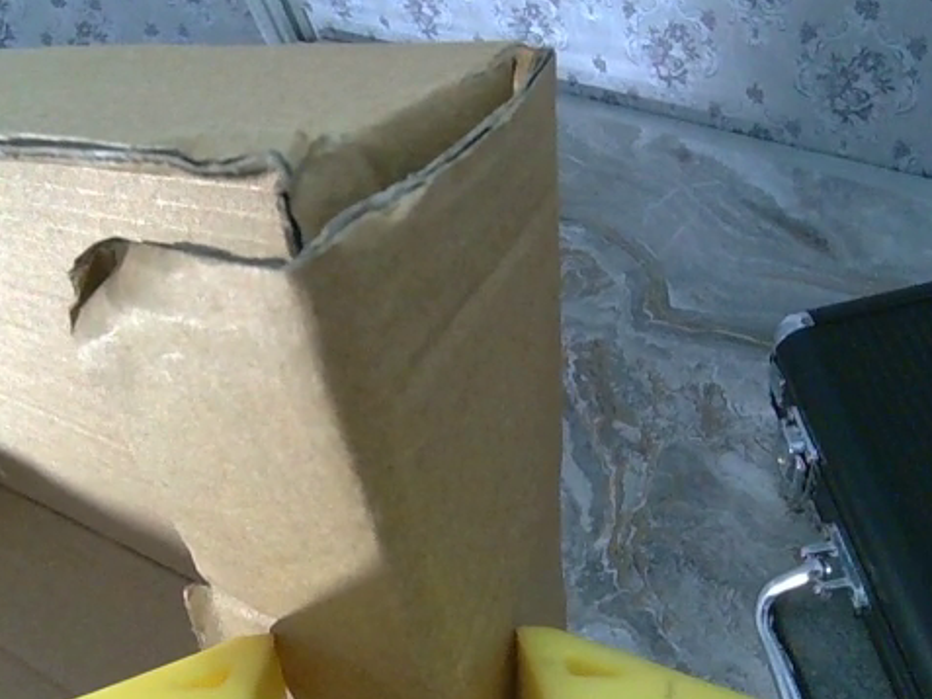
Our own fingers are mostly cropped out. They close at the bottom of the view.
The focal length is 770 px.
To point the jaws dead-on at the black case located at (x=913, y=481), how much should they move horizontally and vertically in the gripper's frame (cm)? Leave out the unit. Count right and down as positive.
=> 18.4, 7.3
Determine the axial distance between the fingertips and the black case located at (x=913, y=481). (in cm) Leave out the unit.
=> 15.6
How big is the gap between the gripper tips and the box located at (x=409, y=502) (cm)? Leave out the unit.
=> 3.7
